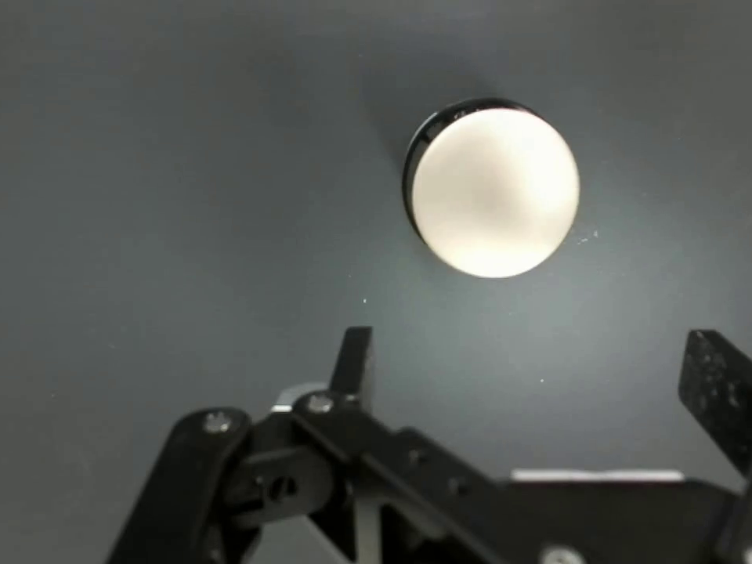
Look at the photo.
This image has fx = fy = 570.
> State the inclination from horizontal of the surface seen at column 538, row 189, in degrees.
Approx. 1°.
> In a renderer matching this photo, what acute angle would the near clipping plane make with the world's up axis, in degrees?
Approx. 73°.
